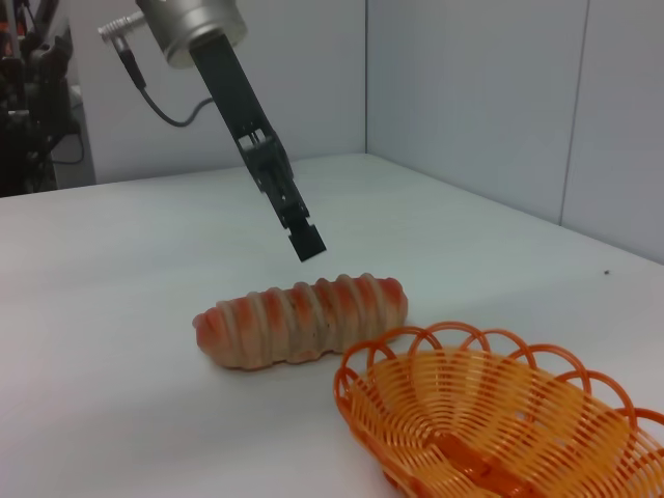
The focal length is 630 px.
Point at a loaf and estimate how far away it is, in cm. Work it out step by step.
Location: (300, 317)
Endpoints: (197, 344), (407, 300)
Size in the image = sqrt((407 - 197)^2 + (344 - 300)^2) = 215 px
Real size: about 14.5 cm
Distance from the camera = focal length * real size / size in the image = 630 * 14.5 / 215 = 42.5 cm
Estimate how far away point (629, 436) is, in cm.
28.6
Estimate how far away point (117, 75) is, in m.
0.846
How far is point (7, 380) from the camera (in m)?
0.407
